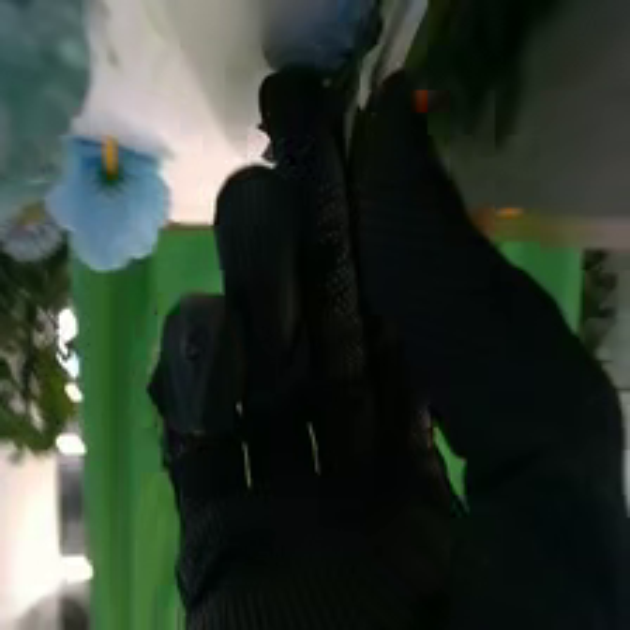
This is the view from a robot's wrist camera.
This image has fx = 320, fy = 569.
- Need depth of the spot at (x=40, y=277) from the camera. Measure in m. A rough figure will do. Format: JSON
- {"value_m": 2.6}
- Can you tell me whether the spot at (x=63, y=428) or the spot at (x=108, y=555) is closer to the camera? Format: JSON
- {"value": "spot at (x=108, y=555)"}
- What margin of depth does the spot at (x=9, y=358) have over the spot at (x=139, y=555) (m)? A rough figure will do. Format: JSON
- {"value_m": 1.3}
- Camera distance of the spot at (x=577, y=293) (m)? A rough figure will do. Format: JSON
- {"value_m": 1.2}
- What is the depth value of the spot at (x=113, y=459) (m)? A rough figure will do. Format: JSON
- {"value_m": 1.3}
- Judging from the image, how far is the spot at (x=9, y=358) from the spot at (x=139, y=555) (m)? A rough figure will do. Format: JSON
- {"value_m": 2.2}
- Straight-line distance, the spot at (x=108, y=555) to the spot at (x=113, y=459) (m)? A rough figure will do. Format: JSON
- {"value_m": 0.2}
